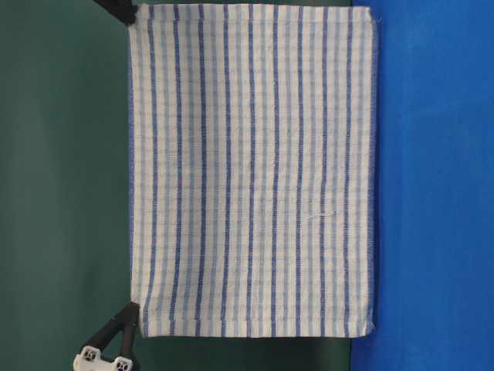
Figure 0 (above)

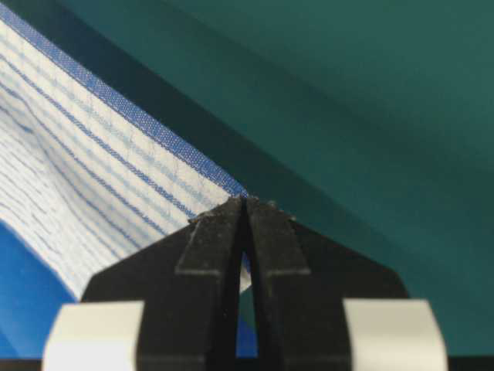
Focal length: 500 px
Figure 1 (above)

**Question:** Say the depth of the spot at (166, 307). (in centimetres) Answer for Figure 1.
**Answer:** roughly 7.8 cm

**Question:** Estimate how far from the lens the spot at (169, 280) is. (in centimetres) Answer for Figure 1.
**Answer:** roughly 8.5 cm

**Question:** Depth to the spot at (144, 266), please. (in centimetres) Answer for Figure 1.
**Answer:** roughly 9.0 cm

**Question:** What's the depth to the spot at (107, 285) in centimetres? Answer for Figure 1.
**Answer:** roughly 8.2 cm

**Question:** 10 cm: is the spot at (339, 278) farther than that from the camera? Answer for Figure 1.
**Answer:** no

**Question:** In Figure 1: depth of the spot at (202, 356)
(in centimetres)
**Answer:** roughly 7.2 cm

